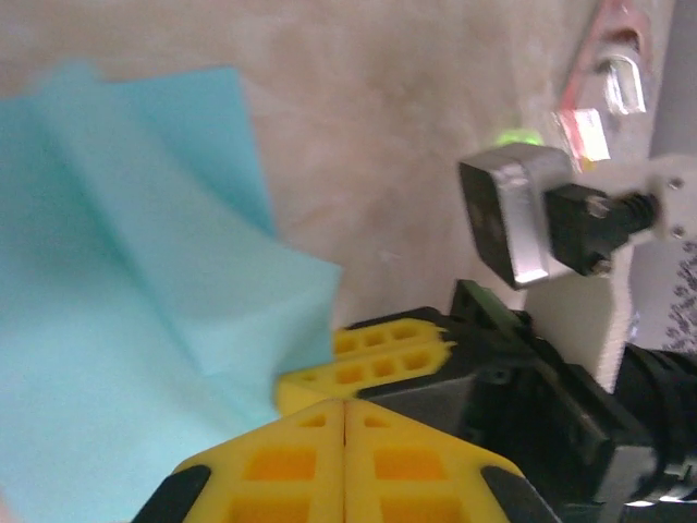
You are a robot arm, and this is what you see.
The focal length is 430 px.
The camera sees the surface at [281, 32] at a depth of 137 millimeters.
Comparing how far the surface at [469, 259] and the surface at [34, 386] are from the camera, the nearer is the surface at [34, 386].
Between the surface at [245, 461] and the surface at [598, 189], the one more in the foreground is the surface at [245, 461].
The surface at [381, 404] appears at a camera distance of 132 millimeters.
